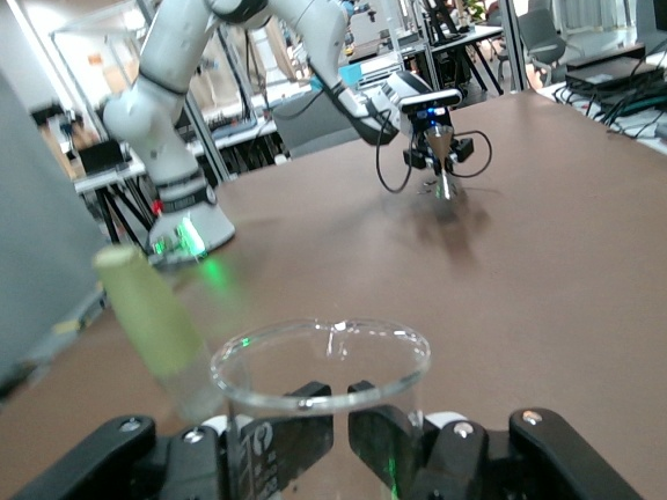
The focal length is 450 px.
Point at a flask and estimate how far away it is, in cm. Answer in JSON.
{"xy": [155, 321], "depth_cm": 50.5}
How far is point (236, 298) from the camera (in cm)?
83.1
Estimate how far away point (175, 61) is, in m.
0.906
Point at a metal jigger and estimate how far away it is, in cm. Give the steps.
Pixel: (438, 134)
Opposite edges: (439, 124), (444, 197)
Size in the image = sqrt((444 - 439)^2 + (197 - 124)^2) = 73 px
Real size ≈ 14.8 cm
Depth = focal length * real size / size in the image = 450 * 14.8 / 73 = 91.2 cm
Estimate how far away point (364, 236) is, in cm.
90.8
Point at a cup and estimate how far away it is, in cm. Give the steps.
Pixel: (325, 418)
Opposite edges: (228, 409), (419, 409)
Size in the image = 419 - 228 = 191 px
Real size ≈ 4.5 cm
Depth = focal length * real size / size in the image = 450 * 4.5 / 191 = 10.6 cm
